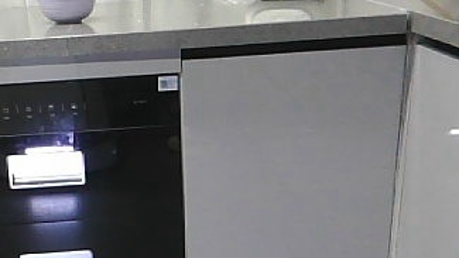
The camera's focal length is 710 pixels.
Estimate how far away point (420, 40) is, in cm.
139.2
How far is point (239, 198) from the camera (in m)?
1.55
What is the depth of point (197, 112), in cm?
147.6
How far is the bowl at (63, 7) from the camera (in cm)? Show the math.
Physical size ≈ 11.0 cm
Endpoints: (41, 7), (92, 7)
Size in pixels = 92 - 41 = 51 px
Distance from the camera = focal length * physical size / size in pixels = 710 * 11.0 / 51 = 153.1 cm
